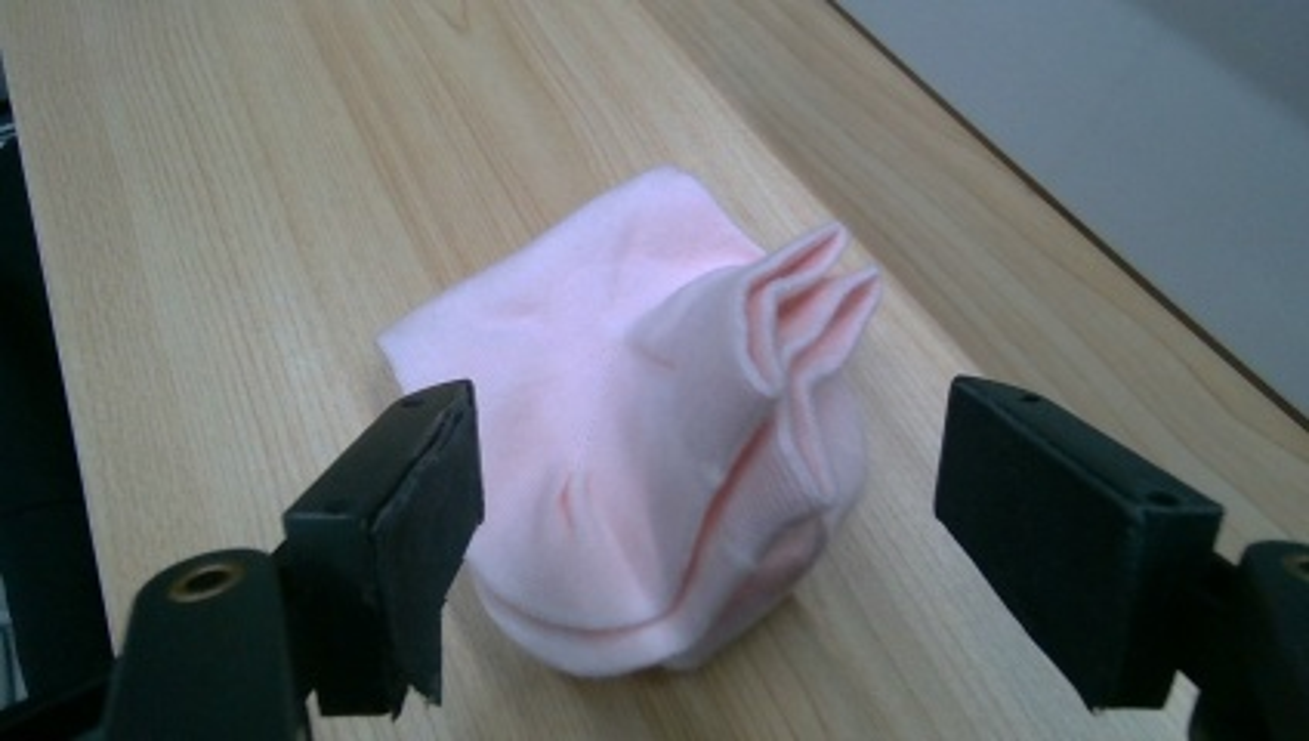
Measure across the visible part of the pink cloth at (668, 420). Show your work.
Real size ≈ 9.1 cm
Edge pixels: (550, 230), (780, 599)
Size in the image = √((780 - 550)² + (599 - 230)²) = 435 px
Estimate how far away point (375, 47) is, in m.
0.204
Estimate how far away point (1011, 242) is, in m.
0.173
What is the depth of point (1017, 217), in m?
0.176
